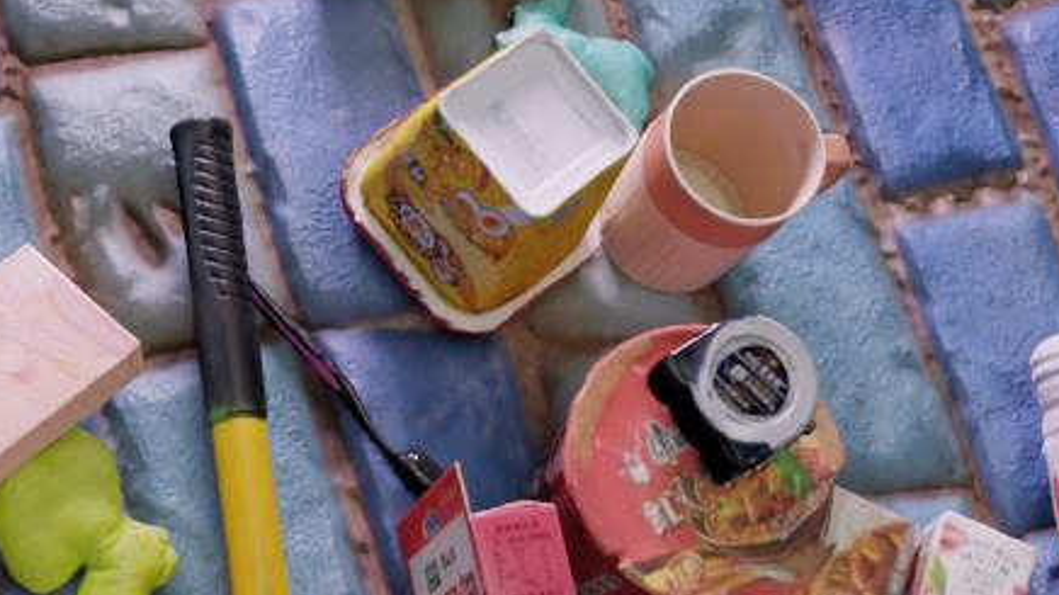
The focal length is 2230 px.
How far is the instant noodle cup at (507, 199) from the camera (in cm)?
108.7
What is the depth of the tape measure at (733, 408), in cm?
100.7
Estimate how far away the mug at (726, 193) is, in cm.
112.6
